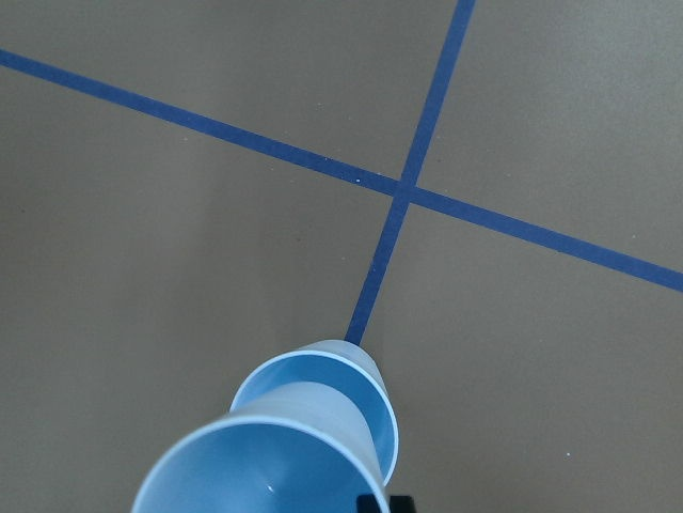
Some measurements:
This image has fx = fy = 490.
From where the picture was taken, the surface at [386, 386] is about 296 millimetres away.
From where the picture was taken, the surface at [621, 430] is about 280 millimetres away.
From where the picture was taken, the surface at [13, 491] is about 327 millimetres away.
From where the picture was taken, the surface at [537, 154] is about 284 millimetres away.
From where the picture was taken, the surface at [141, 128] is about 313 millimetres away.
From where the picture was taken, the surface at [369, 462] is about 166 millimetres away.
